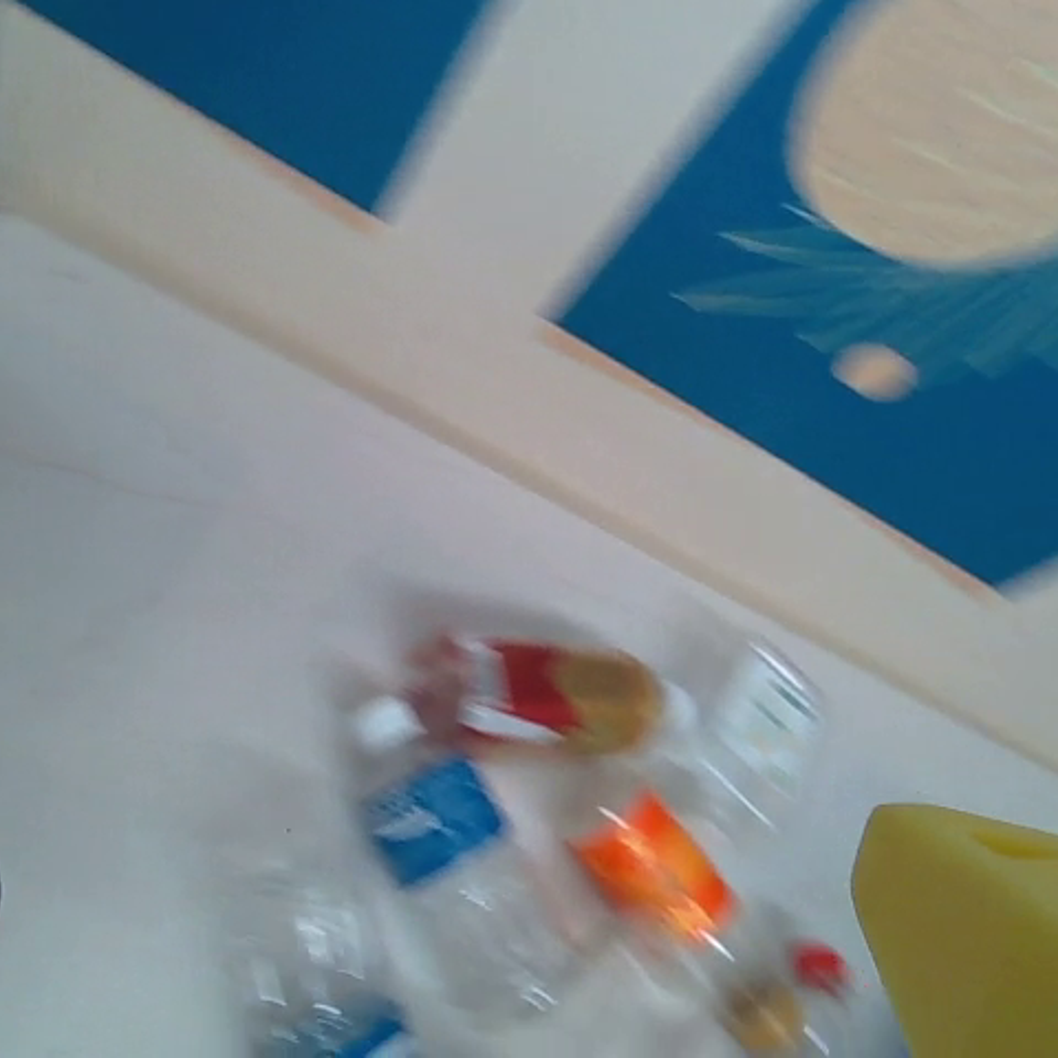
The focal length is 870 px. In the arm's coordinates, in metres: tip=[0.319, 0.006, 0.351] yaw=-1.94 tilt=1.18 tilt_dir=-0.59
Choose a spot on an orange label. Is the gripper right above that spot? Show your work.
Orange label: pixel (642, 858)
Spot straight below the gripper: below the image
Error right in the image ≈ 0.278 m
Error up in the image ≈ 0.116 m
Image right, in the arm's axes = (cos(yaw), sin(yaw)) = (cos(-1.94), sin(-1.94)) = (-0.361, -0.933)
Image up, in the arm's axes = (-sin(yaw), cos(yaw)) = (0.933, -0.361)
Move = error right · image right + error up · image up = 0.278 · (-0.361, -0.933) + 0.116 · (0.933, -0.361) = (0.008, -0.301) m
New position = tip + move = (0.319, 0.006) + (0.008, -0.301) = (0.327, -0.295) m
Distance to move = √(0.008² + (-0.301)²) = 0.301 m
Lined up (within 0.02 m)? 0.301 ≥ 0.02, so no
